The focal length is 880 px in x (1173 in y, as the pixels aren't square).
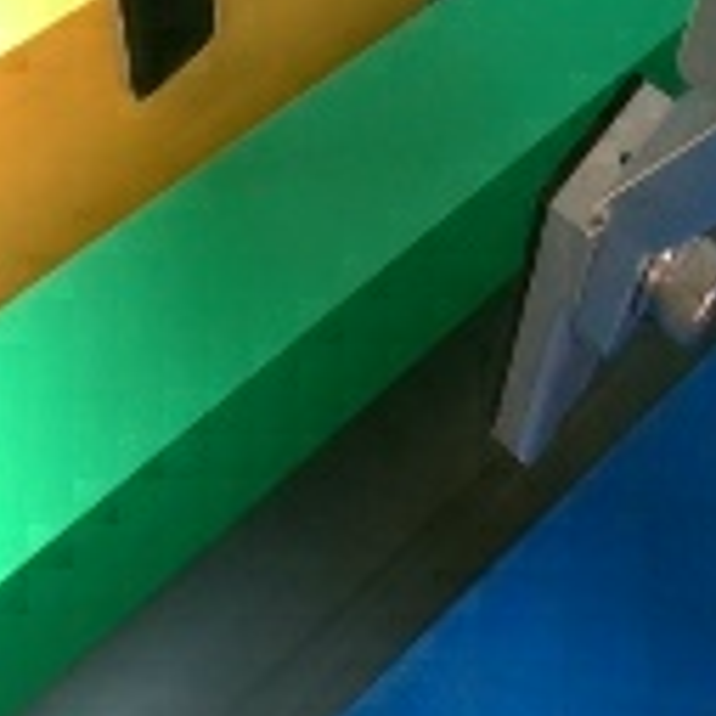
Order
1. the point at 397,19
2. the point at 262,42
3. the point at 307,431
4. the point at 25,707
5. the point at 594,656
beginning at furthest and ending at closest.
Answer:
the point at 397,19 > the point at 262,42 > the point at 307,431 > the point at 25,707 > the point at 594,656

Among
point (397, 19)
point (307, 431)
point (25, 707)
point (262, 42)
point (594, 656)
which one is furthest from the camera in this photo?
point (397, 19)

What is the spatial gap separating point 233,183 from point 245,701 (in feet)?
0.248

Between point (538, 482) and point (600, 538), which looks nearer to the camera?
point (600, 538)

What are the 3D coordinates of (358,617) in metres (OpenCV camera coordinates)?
(0.000, 0.039, 0.175)

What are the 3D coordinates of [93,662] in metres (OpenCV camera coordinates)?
(-0.052, 0.044, 0.166)

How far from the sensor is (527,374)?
14.1 cm

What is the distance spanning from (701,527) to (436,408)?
6.4 centimetres

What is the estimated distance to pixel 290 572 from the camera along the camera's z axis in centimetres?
17.8

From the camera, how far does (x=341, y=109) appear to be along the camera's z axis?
0.605 ft

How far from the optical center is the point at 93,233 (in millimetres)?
202

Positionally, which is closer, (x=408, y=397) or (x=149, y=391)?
(x=149, y=391)

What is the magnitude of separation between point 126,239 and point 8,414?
0.113 ft

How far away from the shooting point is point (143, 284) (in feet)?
0.528

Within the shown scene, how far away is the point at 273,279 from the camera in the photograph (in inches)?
6.45

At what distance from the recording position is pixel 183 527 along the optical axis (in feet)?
0.548

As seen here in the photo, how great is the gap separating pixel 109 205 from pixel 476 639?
0.116 metres

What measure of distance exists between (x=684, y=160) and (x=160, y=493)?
0.308 feet

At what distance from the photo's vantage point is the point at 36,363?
15.1 centimetres

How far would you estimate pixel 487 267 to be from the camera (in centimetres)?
20.2

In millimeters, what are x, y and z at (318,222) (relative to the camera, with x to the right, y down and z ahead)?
(-8, -20, 171)

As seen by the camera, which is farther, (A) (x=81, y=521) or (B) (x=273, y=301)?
(B) (x=273, y=301)

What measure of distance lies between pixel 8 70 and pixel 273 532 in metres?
0.086
